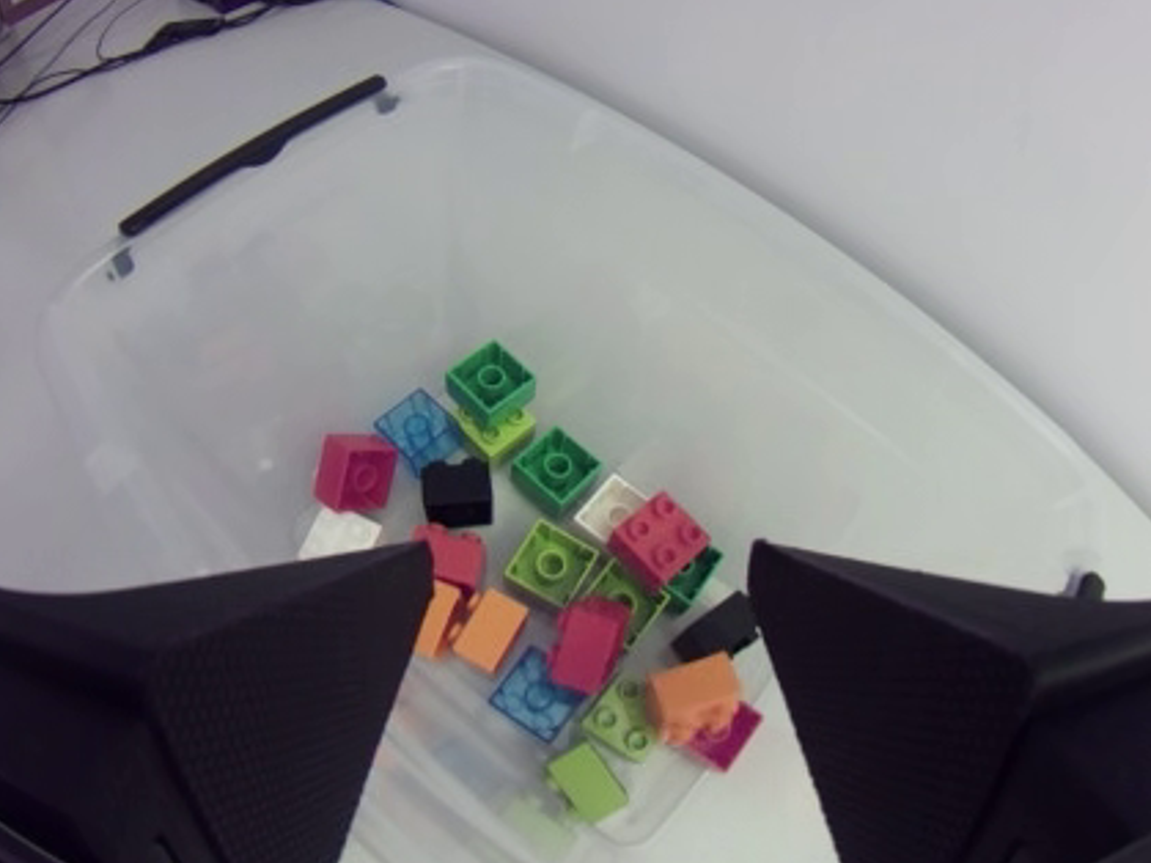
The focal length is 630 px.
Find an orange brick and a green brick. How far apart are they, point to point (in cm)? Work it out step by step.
Orange brick: pixel (693, 691), depth: about 22.1 cm
Green brick: pixel (553, 562), depth: about 27.4 cm
Difference in the image plane: about 7.0 cm
Depth difference = 27.4 - 22.1 = 5.3 cm
Straight-line distance = sqrt(difference in the image plane^2 + depth difference^2) = sqrt(7.0^2 + 5.3^2) = 8.8 cm
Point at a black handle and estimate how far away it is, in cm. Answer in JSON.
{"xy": [259, 149], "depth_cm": 16.7}
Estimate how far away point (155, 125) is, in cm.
45.2
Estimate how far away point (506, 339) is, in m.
0.295
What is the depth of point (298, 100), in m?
0.482
